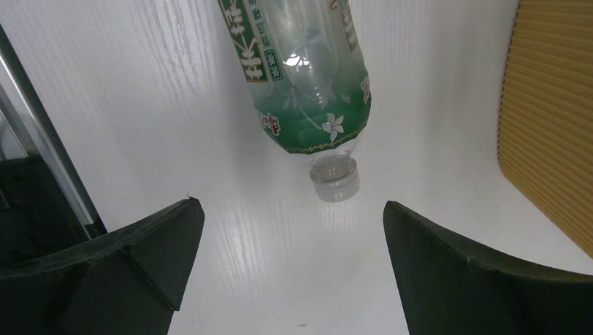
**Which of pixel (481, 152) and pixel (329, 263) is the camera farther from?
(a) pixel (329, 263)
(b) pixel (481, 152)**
a

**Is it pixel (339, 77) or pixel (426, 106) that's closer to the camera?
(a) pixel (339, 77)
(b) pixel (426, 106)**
a

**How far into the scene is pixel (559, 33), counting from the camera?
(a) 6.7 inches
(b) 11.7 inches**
a

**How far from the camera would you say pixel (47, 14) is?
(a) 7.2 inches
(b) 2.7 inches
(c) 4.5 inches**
a

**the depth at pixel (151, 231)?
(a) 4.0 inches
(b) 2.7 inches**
a

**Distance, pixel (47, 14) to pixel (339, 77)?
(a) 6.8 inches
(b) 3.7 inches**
a

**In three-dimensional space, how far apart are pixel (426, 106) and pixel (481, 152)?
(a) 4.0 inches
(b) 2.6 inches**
b

